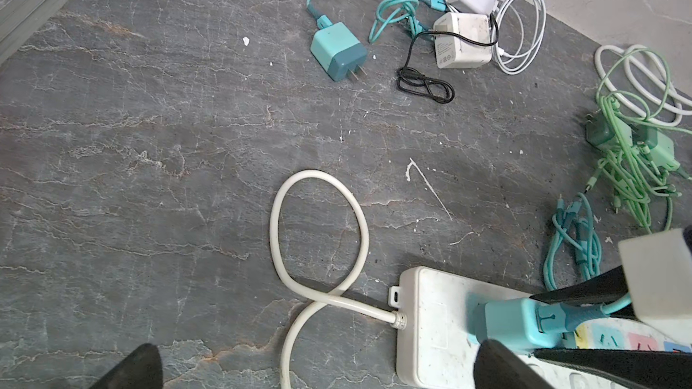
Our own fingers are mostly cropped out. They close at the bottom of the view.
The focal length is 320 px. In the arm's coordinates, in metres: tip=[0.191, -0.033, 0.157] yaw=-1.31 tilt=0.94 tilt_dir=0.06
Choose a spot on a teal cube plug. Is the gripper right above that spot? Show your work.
Teal cube plug: pixel (337, 49)
Going straight down, the gripper lands at: (257, 355)
Offset right in the picture ~ 0.055 m
Offset up in the picture ~ 0.254 m
Picture right, in the arm's axes = (cos(yaw), sin(yaw)) = (cos(-1.31), sin(-1.31)) = (0.258, -0.966)
Picture up, in the arm's axes = (-sin(yaw), cos(yaw)) = (0.966, 0.258)
Move = offset right * picture right + offset up * picture up = 0.055 * (0.258, -0.966) + 0.254 * (0.966, 0.258) = (0.260, 0.012) m
Target = tip + move = (0.191, -0.033) + (0.260, 0.012) = (0.451, -0.021) m
Length of the move = sqrt(0.260**2 + 0.012**2) = 0.260 m
Lined up (within 0.02 m)? 0.260 >= 0.02, so no
